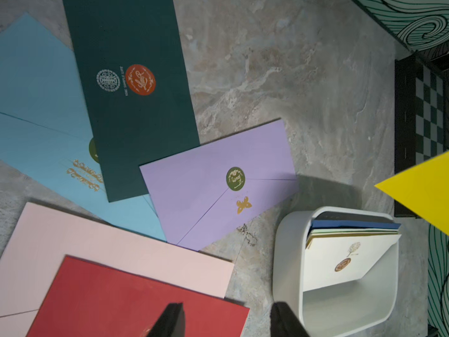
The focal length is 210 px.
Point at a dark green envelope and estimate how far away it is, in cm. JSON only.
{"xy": [124, 29], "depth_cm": 22.2}
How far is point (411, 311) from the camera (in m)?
0.537
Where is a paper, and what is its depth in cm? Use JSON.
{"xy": [215, 185], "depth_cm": 27.1}
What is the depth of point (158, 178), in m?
0.236
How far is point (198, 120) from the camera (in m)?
0.262
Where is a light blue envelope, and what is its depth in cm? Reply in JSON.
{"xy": [9, 102], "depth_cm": 17.8}
